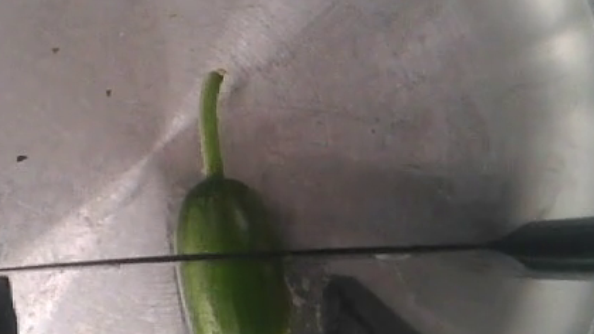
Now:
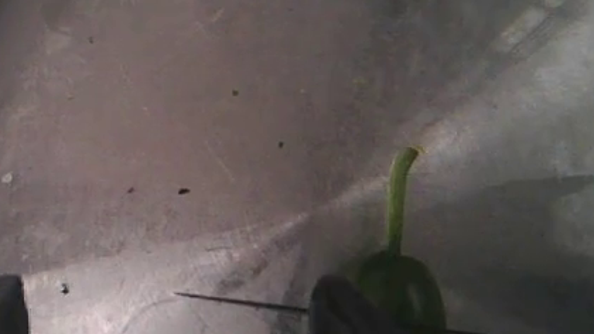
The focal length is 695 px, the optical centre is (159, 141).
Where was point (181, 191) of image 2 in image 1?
[19, 159]
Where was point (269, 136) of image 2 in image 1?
[95, 86]
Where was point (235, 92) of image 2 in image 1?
[54, 49]
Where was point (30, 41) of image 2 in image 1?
out of view
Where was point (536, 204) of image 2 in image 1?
[357, 98]
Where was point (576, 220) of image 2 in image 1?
[396, 105]
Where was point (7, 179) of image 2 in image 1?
out of view
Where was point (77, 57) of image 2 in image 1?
out of view
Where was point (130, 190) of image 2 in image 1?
out of view
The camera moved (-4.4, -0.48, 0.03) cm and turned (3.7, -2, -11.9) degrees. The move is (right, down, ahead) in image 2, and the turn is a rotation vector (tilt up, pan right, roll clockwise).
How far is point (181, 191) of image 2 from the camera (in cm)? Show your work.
In image 1: (19, 159)
Lens distortion: small
Corrected for the turn = (19, 159) rotated by (-3.7, 2, 11.9) degrees = (38, 177)
Shift in x = 38 - 181 = -143 px
Pixels from centre = 38 - 159 = -121 px
Depth = (focal length · move right - pixels from centre · move ahead) / shift = (695 · (-4.4) - (-121) · 0.03) / (-143) = (-3058 - (-3.63)) / (-143) = -3054.37 / (-143) = 21.4 cm
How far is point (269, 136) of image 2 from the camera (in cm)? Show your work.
In image 1: (95, 86)
Lens distortion: small
Corrected for the turn = (95, 86) rotated by (-3.7, 2, 11.9) degrees = (127, 121)
Shift in x = 127 - 269 = -142 px
Pixels from centre = 127 - 159 = -32 px
Depth = (focal length · move right - pixels from centre · move ahead) / shift = (695 · (-4.4) - (-32) · 0.03) / (-142) = (-3058 - (-0.96)) / (-142) = -3057.04 / (-142) = 21.5 cm
